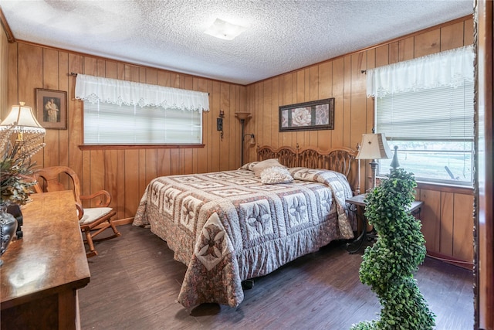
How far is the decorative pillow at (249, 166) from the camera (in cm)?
427.1
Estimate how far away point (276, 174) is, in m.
2.977
